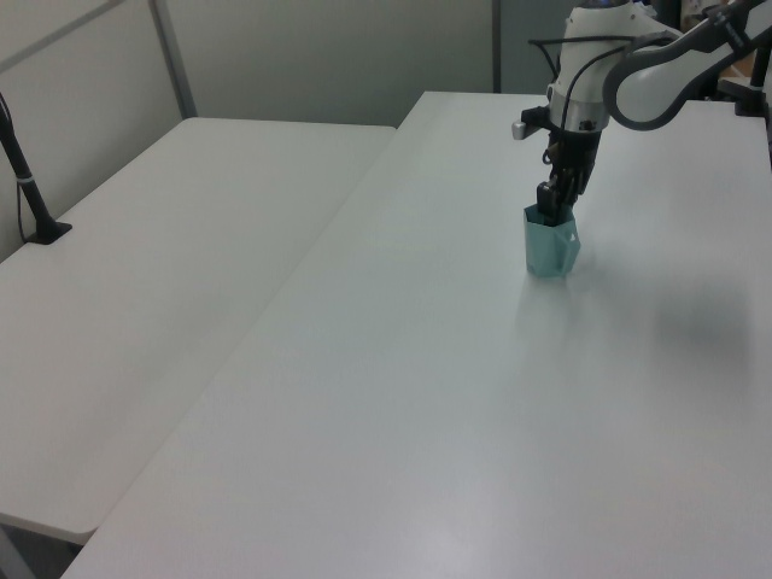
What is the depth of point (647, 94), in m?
0.918
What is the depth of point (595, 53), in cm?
100.0
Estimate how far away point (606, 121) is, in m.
1.077
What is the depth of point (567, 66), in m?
1.032
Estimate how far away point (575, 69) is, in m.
1.023
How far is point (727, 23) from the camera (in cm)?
86.1
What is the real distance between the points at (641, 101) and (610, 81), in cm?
4.9
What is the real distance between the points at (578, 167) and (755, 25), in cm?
34.7
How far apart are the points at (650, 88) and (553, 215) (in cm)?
30.3
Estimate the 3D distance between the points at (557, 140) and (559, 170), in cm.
4.8
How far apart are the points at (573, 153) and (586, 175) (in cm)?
10.8
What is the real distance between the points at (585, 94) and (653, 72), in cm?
13.9
